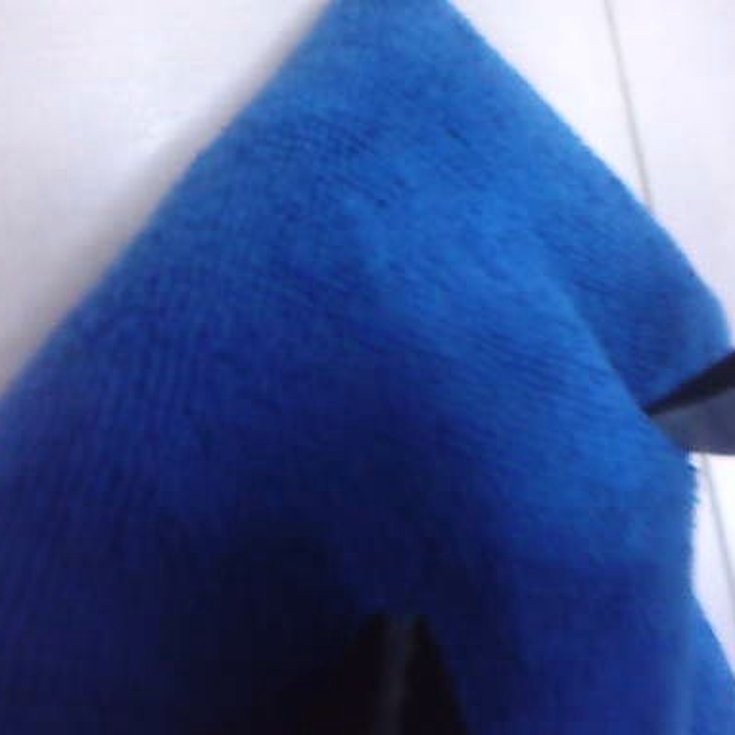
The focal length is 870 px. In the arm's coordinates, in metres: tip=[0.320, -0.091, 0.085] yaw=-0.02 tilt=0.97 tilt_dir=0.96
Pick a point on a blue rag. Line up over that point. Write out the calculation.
Blue rag: pixel (344, 396)
Spot straight below the gripper: (314, 608)
Offset right in the image ~ 0.004 m
Offset up in the image ~ 0.027 m
Image right, in the arm's axes = (cos(yaw), sin(yaw)) = (cos(-0.02), sin(-0.02)) = (1.000, -0.020)
Image up, in the arm's axes = (-sin(yaw), cos(yaw)) = (0.020, 1.000)
Move = offset right * image right + offset up * image up = 0.004 * (1.000, -0.020) + 0.027 * (0.020, 1.000) = (0.005, 0.027) m
Target = tip + move = (0.320, -0.091) + (0.005, 0.027) = (0.325, -0.064) m
Distance to move = sqrt(0.005**2 + 0.027**2) = 0.027 m
Lined up already (within 0.02 m)? 0.027 >= 0.02, so no
